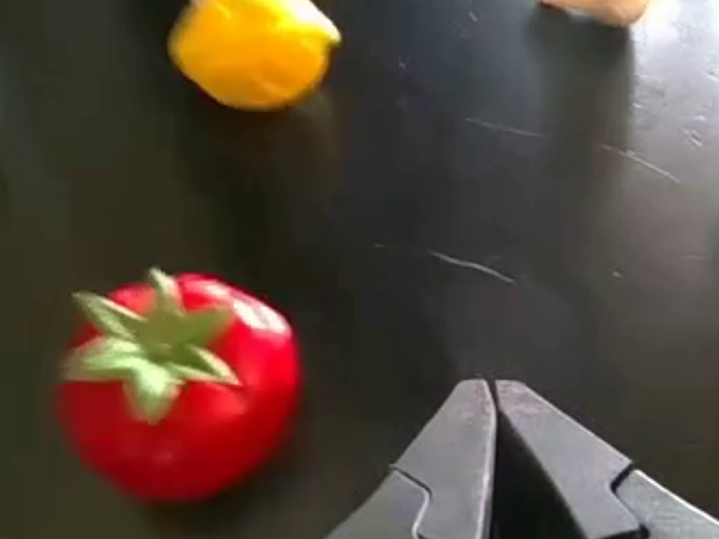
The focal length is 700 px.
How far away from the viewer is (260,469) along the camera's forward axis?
0.795 ft

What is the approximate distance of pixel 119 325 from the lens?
203 millimetres

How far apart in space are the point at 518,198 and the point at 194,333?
16.4 cm

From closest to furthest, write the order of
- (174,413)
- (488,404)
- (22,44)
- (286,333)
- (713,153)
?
(488,404) < (174,413) < (286,333) < (713,153) < (22,44)

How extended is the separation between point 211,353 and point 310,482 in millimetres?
66

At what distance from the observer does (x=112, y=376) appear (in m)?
0.195

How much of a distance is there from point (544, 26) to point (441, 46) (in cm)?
6.0

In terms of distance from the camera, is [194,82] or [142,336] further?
[194,82]

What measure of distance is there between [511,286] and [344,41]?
16.6 centimetres

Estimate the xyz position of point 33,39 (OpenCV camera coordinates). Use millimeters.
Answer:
(-161, -114, 368)

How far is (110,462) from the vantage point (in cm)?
20.0

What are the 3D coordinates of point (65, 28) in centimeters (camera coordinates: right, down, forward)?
(-14.7, -12.1, 37.2)

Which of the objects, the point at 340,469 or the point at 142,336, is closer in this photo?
the point at 142,336

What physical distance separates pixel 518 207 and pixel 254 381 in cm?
15.3

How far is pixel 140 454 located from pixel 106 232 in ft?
0.427

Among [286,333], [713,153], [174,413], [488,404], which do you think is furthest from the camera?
[713,153]

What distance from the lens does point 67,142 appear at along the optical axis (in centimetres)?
32.9

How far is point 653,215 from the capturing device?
30.1 centimetres

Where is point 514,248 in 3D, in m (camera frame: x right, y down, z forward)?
(0.066, -0.009, 0.293)

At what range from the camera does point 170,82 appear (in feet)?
1.148

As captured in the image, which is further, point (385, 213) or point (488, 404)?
point (385, 213)

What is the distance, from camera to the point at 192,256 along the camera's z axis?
29.3 centimetres

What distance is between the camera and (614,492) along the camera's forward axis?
66 mm
